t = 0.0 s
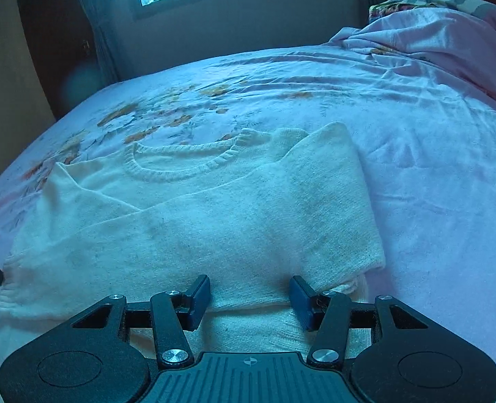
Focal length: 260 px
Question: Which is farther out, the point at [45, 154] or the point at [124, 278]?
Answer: The point at [45, 154]

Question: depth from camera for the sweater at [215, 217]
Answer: 207 mm

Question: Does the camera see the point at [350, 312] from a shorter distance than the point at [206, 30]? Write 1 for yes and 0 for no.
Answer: 1

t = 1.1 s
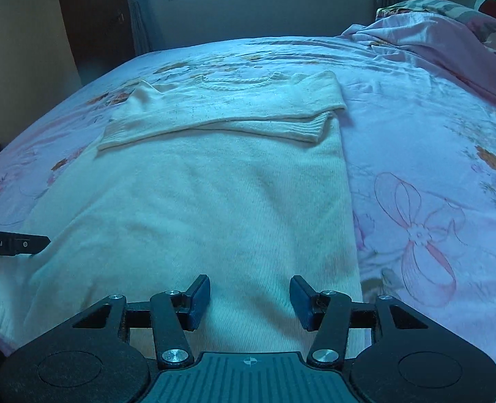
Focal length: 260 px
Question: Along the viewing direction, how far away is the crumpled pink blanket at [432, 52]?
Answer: 534 mm

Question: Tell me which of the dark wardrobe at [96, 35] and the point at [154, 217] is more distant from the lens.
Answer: The dark wardrobe at [96, 35]

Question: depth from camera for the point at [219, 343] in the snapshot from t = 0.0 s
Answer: 128 mm

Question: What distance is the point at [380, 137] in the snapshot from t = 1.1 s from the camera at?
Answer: 276 mm

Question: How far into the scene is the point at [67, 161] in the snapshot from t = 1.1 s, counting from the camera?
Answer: 346 mm

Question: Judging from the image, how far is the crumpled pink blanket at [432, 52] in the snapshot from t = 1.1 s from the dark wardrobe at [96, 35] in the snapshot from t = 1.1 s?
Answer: 2702 mm

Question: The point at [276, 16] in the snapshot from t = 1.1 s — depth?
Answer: 1567 mm

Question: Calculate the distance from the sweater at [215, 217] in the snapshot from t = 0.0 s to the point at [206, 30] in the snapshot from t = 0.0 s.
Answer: 1790 mm

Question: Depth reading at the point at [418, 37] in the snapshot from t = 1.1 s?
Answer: 557 mm

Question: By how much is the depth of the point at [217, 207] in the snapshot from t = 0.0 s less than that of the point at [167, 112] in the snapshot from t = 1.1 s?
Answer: 157 mm

